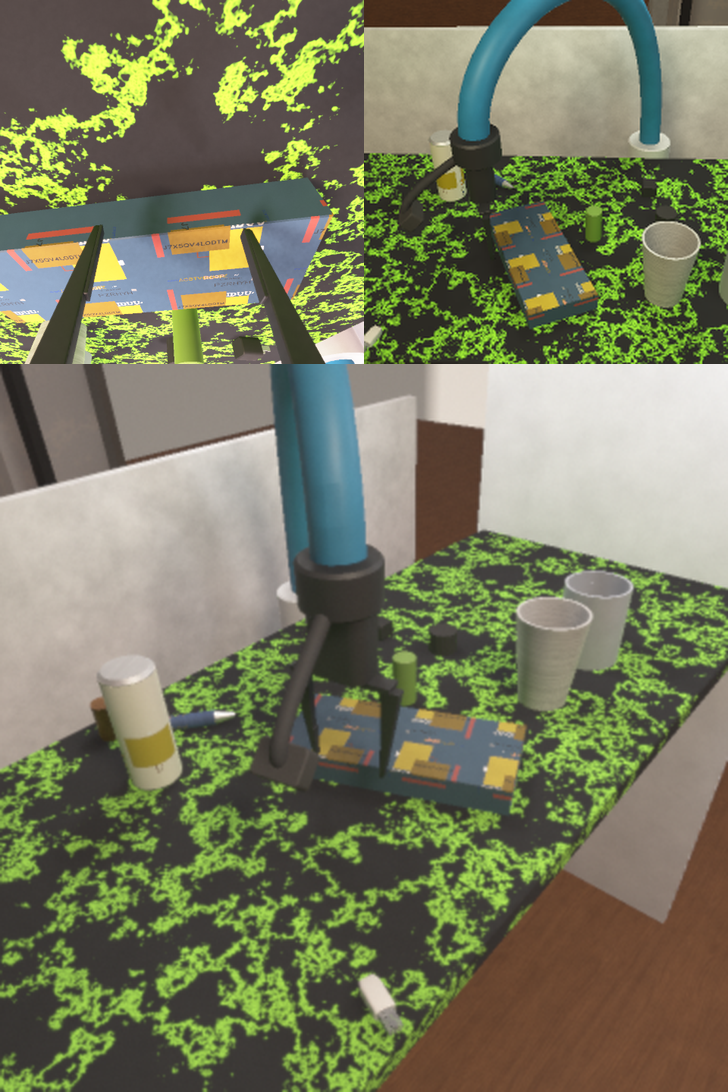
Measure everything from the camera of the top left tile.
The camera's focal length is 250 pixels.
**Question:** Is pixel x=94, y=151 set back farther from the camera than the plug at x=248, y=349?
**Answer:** no

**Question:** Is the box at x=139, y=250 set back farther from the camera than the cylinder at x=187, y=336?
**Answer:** no

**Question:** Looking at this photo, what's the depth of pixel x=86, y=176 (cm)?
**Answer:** approximately 14.9 centimeters

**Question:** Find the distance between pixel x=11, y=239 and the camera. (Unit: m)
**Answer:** approximately 0.147 meters

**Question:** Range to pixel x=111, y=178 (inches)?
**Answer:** approximately 6.0 inches

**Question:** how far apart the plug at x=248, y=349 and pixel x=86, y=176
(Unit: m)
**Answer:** approximately 0.347 meters

